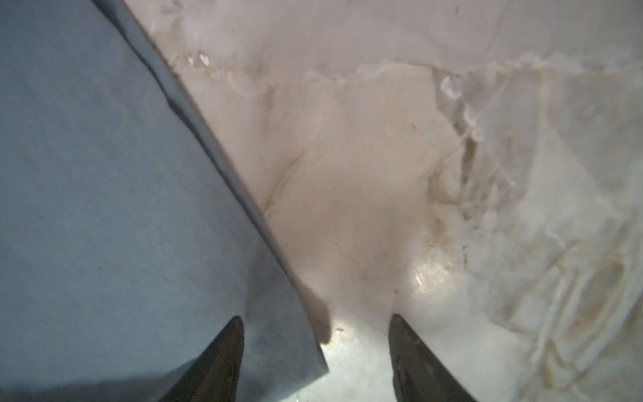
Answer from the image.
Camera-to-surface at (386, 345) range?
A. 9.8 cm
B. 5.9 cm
A
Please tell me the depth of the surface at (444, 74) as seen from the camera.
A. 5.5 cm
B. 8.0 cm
B
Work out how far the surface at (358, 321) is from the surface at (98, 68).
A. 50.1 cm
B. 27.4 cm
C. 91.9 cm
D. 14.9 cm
D
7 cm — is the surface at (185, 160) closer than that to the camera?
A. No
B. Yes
A
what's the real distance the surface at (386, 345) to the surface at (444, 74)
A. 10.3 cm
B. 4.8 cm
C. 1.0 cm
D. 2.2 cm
A
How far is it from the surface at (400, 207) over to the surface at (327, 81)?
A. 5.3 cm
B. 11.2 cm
A
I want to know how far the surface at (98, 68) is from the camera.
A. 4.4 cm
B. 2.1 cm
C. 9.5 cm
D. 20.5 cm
C
